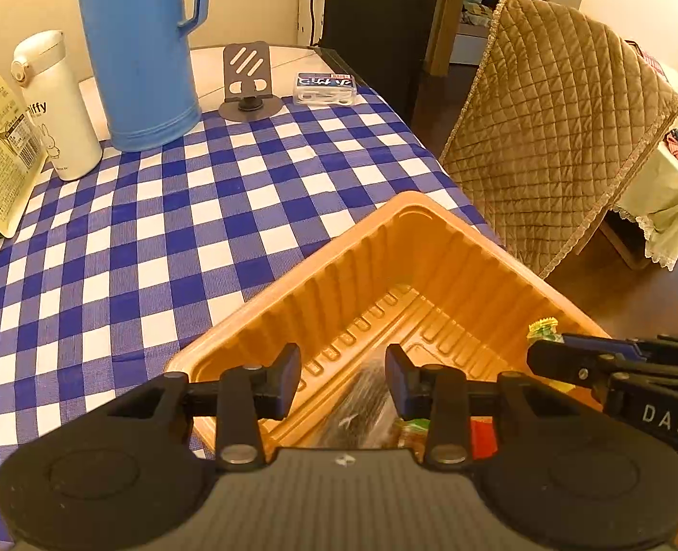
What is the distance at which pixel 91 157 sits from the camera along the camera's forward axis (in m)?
0.343

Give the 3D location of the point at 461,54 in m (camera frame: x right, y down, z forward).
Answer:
(1.035, -1.862, 2.483)

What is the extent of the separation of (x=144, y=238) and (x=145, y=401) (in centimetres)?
26.2

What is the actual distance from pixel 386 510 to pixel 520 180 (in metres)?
0.789

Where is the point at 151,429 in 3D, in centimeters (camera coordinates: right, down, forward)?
(-3.9, 3.3, 6.3)

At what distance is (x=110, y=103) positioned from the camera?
1.083ft

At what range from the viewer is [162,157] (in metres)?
0.365

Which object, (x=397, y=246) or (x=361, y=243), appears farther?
(x=397, y=246)

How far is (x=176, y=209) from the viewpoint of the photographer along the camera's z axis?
319 millimetres

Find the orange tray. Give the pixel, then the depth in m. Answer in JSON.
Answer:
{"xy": [455, 249], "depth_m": 0.249}

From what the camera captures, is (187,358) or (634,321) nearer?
(187,358)

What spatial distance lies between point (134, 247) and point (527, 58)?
0.751 m

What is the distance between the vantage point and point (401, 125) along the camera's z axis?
43.8 centimetres

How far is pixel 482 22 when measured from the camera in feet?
7.493

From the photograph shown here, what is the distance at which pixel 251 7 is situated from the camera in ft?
2.699

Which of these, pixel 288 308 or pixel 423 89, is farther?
pixel 423 89

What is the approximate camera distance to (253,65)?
1.257ft

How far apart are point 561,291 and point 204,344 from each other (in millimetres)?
1459
